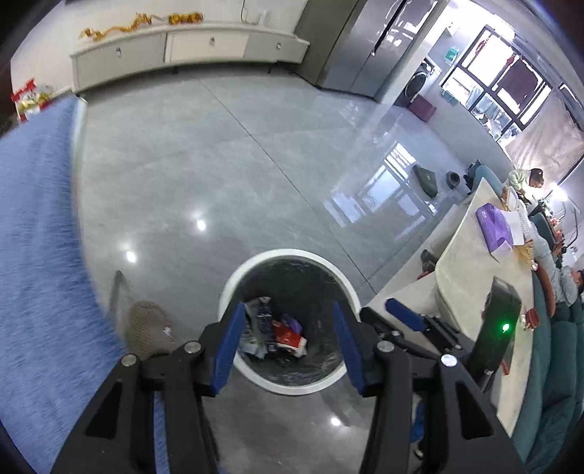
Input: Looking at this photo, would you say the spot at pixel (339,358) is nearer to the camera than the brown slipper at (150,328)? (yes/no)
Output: yes
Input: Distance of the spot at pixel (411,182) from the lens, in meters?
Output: About 1.254 m from the camera.
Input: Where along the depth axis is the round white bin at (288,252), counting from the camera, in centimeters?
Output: 39.1 cm.
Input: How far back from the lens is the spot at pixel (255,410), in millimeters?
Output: 445 mm, roughly.
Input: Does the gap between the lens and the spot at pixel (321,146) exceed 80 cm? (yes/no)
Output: yes
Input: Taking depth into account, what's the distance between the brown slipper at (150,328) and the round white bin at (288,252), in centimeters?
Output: Roughly 36.0 cm in a straight line.
